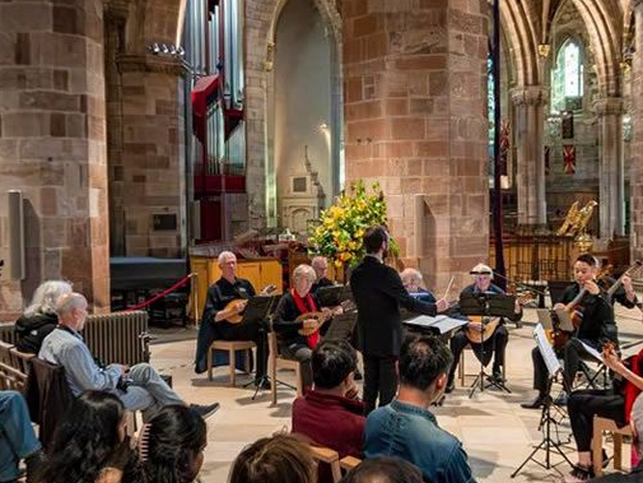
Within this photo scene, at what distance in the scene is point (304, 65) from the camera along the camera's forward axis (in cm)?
2619

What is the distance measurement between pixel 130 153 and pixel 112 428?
12204 millimetres

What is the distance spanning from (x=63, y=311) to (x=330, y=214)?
5004 mm

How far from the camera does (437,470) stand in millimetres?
2935

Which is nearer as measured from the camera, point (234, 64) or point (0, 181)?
point (0, 181)

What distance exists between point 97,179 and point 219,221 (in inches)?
506

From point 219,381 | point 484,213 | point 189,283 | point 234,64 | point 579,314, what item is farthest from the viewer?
point 234,64

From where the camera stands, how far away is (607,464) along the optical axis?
5500mm

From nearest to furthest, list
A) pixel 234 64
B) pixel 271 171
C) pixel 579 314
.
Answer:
pixel 579 314 < pixel 234 64 < pixel 271 171

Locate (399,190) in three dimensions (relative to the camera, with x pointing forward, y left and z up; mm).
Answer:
(10364, -990, 636)

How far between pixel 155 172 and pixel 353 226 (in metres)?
6.35

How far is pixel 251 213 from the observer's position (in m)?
22.9

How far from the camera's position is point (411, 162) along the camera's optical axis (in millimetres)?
10307

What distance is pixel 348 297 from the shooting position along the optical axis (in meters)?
8.44

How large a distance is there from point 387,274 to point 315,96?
20.8 meters

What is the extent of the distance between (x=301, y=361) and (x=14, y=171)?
10.5ft

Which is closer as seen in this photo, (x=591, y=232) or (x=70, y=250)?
(x=70, y=250)

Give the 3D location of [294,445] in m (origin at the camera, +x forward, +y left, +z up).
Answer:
(2.13, 0.07, -0.54)

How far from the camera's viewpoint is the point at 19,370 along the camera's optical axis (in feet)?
18.7

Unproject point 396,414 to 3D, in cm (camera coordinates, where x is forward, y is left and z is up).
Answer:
(308, -29, -67)

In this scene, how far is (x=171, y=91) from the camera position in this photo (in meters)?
15.1

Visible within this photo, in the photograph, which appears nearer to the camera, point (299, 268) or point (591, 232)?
point (299, 268)

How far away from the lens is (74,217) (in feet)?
25.4
